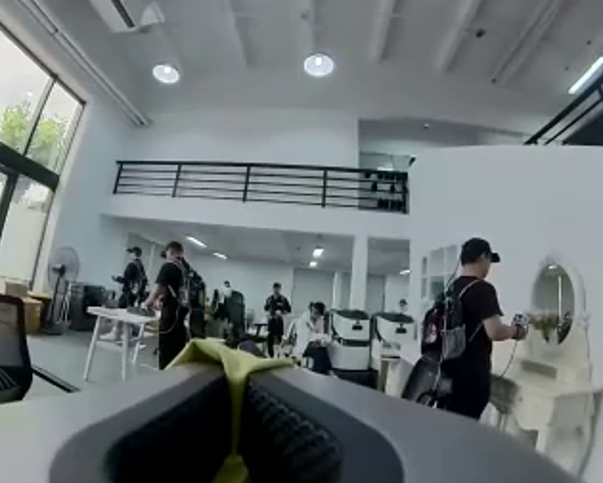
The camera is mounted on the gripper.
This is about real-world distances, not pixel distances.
Prompt: If I drew a straight line from the spot at pixel column 439, row 27 to the spot at pixel column 468, row 119, how long would it be?
Response: Around 188cm.

Prompt: How much greater is the camera distance to the spot at pixel column 468, row 119 than to the spot at pixel column 253, row 16?
Response: Around 104cm.

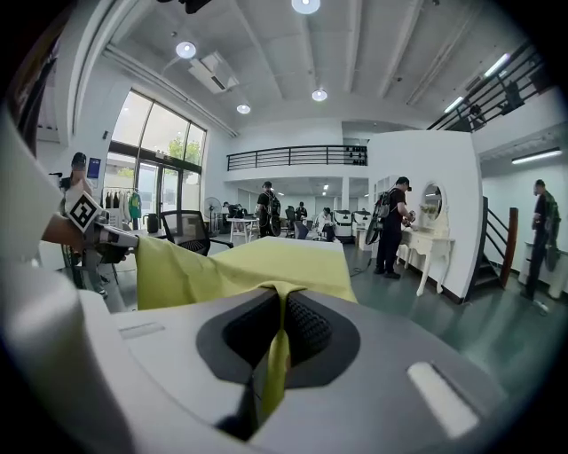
Prompt: If I drew a straight line from the spot at pixel column 193, row 177 to the spot at pixel column 209, row 207, how long would it be?
Response: Around 154cm.

Prompt: How much greater is the camera distance to the spot at pixel column 209, row 207 than to the spot at pixel column 374, row 193?
Response: Around 107cm.

